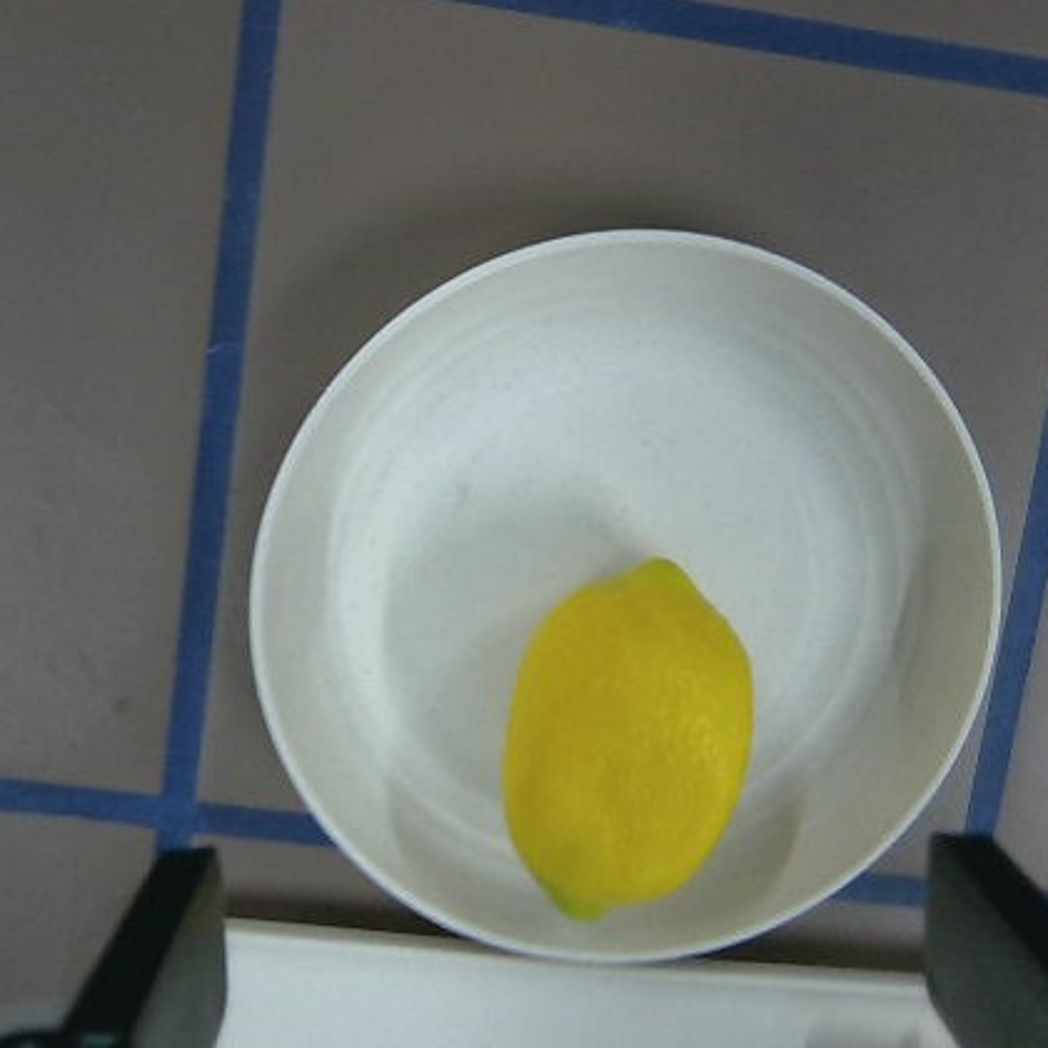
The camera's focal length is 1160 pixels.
Need depth of the lemon at (630,742) from the camera. Use cm.
27.6 cm

I'd like to know the width of the lemon at (630,742). Use cm.
6.1 cm

Edge to edge, how wide is the bowl at (607,400), in cm?
19.6 cm

For the log: distance between the lemon at (630,742) and the bowl at (607,400), in cm?
9.3 cm

